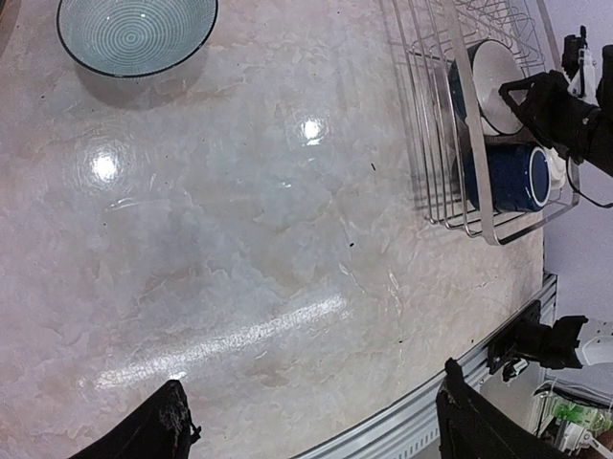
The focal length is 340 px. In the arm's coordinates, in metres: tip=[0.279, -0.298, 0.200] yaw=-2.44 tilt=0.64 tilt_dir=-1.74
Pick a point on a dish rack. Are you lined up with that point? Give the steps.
Dish rack: pixel (443, 134)
Going straight down, the gripper lands at: (193, 283)
Error right in the picture ≈ 0.304 m
Error up in the picture ≈ 0.149 m
Picture right, in the arm's axes = (cos(yaw), sin(yaw)) = (cos(-2.44), sin(-2.44)) = (-0.764, -0.645)
Picture up, in the arm's axes = (-sin(yaw), cos(yaw)) = (0.645, -0.764)
Move = error right · picture right + error up · picture up = 0.304 · (-0.764, -0.645) + 0.149 · (0.645, -0.764) = (-0.136, -0.310) m
Goal = tip + move = (0.279, -0.298) + (-0.136, -0.310) = (0.143, -0.608) m
Length of the move = √((-0.136)² + (-0.310)²) = 0.339 m
Lined up (within 0.02 m)? 0.339 ≥ 0.02, so no
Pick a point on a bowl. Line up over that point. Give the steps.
Bowl: pixel (124, 38)
Going straight down, the gripper lands at: (193, 283)
Error right in the picture ≈ -0.060 m
Error up in the picture ≈ 0.201 m
Picture right, in the arm's axes = (cos(yaw), sin(yaw)) = (cos(-2.44), sin(-2.44)) = (-0.764, -0.645)
Picture up, in the arm's axes = (-sin(yaw), cos(yaw)) = (0.645, -0.764)
Move = error right · picture right + error up · picture up = -0.060 · (-0.764, -0.645) + 0.201 · (0.645, -0.764) = (0.175, -0.115) m
Goal = tip + move = (0.279, -0.298) + (0.175, -0.115) = (0.454, -0.413) m
Length of the move = √(0.175² + (-0.115)²) = 0.209 m
Lined up already (within 0.02 m)? 0.209 ≥ 0.02, so no
